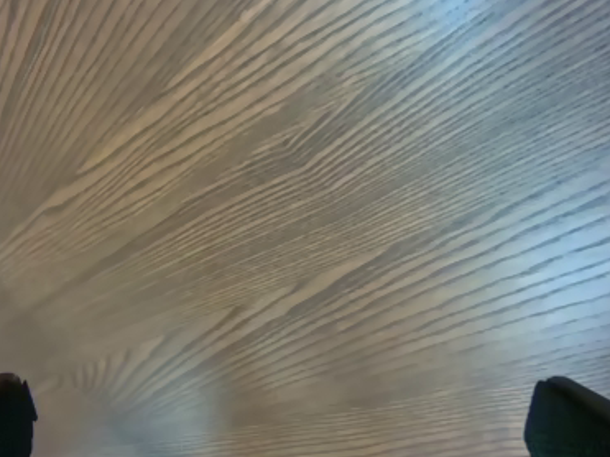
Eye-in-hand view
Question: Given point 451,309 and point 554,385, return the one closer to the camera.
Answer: point 554,385

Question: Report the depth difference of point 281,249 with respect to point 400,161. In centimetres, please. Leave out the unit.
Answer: 7.5

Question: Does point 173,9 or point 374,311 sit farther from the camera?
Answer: point 374,311

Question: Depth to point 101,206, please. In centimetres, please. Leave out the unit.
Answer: 44.2

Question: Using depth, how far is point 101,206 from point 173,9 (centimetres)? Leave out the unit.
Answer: 19.6

